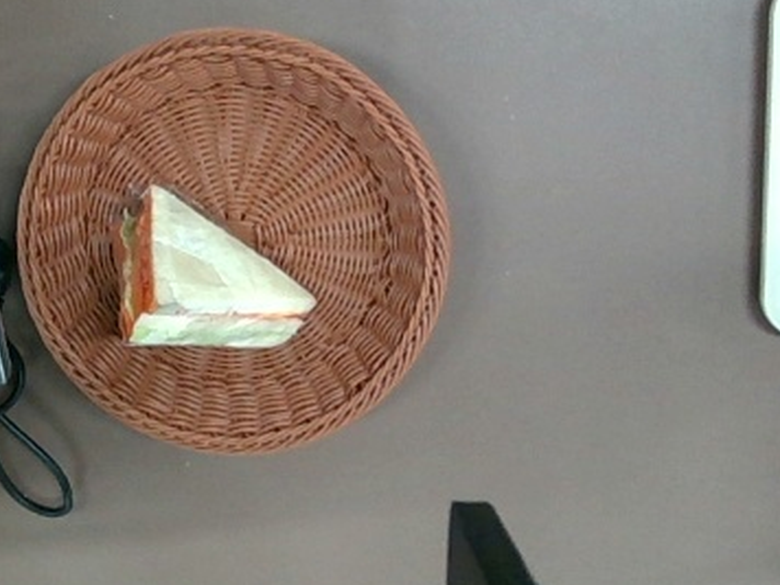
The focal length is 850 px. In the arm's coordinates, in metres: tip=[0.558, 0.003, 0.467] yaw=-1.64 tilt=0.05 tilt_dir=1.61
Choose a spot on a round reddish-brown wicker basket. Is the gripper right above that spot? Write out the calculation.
Round reddish-brown wicker basket: at (259, 125)
Going straight down, the gripper lands at: (280, 207)
Gap right in the picture: about -0.014 m
Gap up in the picture: about 0.057 m
Picture right, in the arm's axes = (cos(yaw), sin(yaw)) = (cos(-1.64), sin(-1.64)) = (-0.069, -0.998)
Picture up, in the arm's axes = (-sin(yaw), cos(yaw)) = (0.998, -0.069)
Move = gap right * picture right + gap up * picture up = -0.014 * (-0.069, -0.998) + 0.057 * (0.998, -0.069) = (0.058, 0.010) m
New position = tip + move = (0.558, 0.003) + (0.058, 0.010) = (0.616, 0.013) m
Length of the move = sqrt(0.058^2 + 0.010^2) = 0.059 m
Lined up (within 0.02 m)? 0.059 >= 0.02, so no
